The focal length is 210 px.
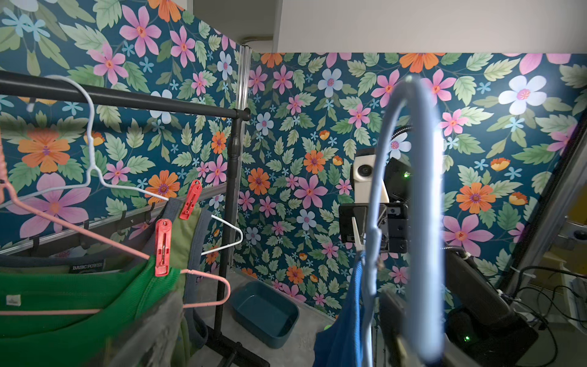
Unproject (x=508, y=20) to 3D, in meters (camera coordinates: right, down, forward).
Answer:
(0.568, -0.389, 0.516)

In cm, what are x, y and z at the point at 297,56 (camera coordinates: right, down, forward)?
(5.1, -44.7, 76.1)

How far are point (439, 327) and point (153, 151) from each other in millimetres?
710

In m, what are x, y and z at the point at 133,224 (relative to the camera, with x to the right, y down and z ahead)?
(-0.436, 0.109, 0.594)

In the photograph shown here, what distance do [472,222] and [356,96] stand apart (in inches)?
20.46

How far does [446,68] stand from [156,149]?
874 millimetres

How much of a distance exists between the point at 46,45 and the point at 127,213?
37.9cm

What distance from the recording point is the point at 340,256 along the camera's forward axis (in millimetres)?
850

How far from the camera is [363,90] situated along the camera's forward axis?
684mm

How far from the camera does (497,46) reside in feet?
1.745

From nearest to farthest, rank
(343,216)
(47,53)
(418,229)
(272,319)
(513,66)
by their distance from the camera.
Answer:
(418,229) < (343,216) < (47,53) < (513,66) < (272,319)

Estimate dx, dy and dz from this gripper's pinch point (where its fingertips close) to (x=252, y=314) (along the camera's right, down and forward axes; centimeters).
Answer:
(-12.3, 42.4, 70.3)

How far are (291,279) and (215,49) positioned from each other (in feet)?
3.096

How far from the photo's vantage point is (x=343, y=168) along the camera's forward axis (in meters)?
0.769

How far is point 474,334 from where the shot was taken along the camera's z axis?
39.9cm

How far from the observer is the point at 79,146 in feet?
1.510

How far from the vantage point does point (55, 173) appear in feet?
1.433

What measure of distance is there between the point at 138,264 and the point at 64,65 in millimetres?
445

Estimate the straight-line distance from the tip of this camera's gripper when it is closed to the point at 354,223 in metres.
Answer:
0.221

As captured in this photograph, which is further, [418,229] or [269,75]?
[269,75]

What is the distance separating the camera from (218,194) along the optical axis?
2.888 ft

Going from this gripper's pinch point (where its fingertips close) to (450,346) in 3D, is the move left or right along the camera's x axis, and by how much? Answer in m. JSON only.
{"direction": "right", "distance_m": 0.051}

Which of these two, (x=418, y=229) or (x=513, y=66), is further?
(x=513, y=66)

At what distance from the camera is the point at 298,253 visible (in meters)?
0.939

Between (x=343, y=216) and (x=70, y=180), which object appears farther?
(x=70, y=180)

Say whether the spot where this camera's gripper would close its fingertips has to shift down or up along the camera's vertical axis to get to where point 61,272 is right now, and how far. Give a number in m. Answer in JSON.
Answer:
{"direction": "down", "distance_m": 0.046}

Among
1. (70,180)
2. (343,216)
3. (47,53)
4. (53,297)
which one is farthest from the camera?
(70,180)
